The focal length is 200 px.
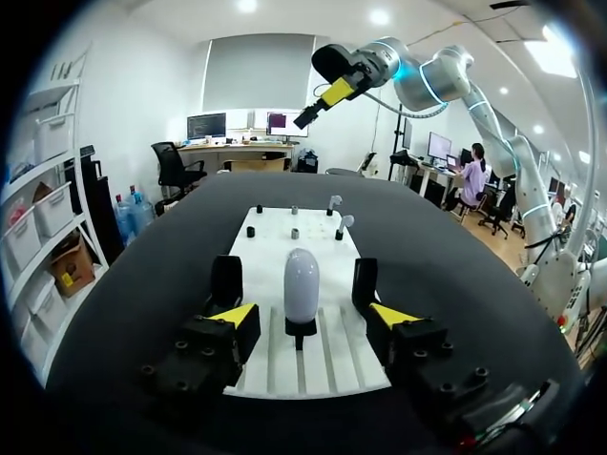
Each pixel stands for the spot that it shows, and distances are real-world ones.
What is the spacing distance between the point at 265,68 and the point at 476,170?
3.00 m

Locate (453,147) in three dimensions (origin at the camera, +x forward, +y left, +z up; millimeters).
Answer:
(2466, -2485, 1363)

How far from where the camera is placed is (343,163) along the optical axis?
9.140 feet

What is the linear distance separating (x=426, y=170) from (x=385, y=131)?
95.8 centimetres

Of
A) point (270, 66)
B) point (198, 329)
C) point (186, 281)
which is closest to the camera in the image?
point (198, 329)

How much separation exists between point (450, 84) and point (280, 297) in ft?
1.49

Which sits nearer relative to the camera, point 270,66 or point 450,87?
point 450,87

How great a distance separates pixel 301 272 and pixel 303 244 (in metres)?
0.14

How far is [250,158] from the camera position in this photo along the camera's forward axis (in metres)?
2.49

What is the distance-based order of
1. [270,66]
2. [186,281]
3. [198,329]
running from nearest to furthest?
1. [198,329]
2. [186,281]
3. [270,66]

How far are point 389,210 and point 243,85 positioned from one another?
2838mm

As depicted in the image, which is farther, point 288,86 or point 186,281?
point 288,86

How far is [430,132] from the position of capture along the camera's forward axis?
2.12 m

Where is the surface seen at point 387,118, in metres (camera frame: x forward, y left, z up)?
(2.500, -1.224, 1.636)

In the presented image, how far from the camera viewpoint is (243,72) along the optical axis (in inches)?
83.05

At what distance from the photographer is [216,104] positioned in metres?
2.30

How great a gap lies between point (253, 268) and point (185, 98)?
3.24 meters

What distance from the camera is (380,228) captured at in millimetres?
329

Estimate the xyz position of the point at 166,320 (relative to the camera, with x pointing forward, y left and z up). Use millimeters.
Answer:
(139, 127, -84)

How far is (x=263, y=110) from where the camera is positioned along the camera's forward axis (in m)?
2.40

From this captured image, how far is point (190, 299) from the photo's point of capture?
0.549 ft

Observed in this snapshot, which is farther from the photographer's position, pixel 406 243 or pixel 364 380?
pixel 406 243

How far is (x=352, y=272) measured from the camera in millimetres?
214
